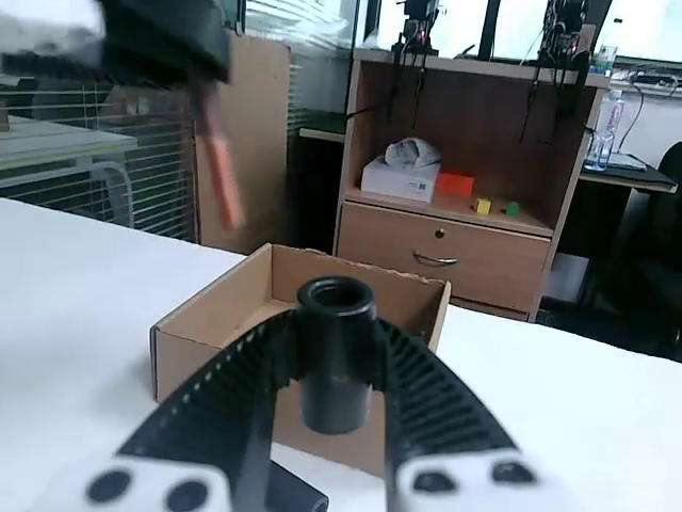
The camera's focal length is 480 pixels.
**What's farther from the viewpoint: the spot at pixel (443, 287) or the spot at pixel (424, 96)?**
Looks like the spot at pixel (424, 96).

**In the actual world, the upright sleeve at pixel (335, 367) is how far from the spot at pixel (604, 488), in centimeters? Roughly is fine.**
Roughly 24 cm.

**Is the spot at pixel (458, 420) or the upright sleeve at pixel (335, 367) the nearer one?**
Should be the spot at pixel (458, 420).

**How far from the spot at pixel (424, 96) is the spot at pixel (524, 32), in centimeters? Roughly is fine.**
The distance is about 56 cm.

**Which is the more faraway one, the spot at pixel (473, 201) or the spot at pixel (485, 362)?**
The spot at pixel (473, 201).

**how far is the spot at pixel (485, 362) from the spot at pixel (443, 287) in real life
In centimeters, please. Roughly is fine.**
Somewhere around 7 cm.

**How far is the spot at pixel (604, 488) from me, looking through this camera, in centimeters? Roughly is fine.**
Roughly 27 cm from the viewpoint.

